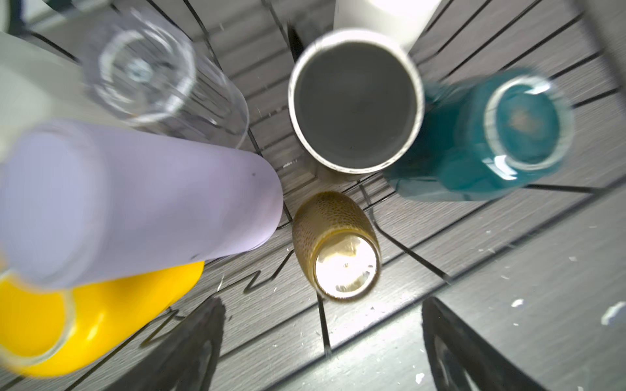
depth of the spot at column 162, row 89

135 millimeters.

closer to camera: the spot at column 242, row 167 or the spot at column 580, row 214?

The spot at column 242, row 167.

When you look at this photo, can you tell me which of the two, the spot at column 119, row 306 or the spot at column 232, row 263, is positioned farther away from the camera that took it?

The spot at column 232, row 263.

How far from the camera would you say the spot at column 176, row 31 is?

137 millimeters.

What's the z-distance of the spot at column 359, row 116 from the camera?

128 millimeters.

